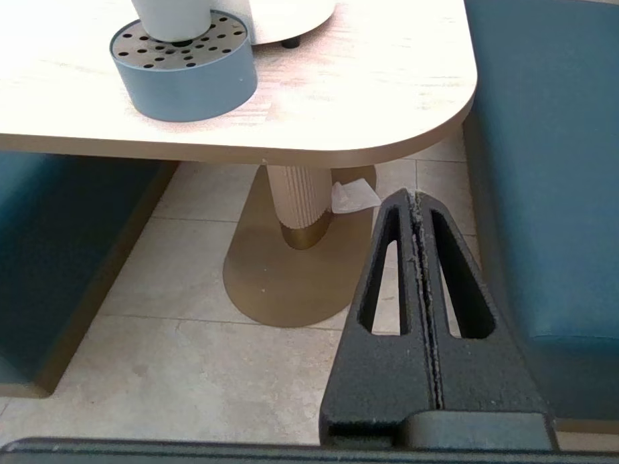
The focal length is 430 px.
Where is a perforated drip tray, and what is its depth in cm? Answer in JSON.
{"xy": [142, 51], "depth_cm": 37.3}
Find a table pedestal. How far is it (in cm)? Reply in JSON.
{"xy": [291, 284], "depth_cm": 114.0}
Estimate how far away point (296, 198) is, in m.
1.067
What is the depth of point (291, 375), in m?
0.987
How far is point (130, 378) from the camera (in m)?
0.963
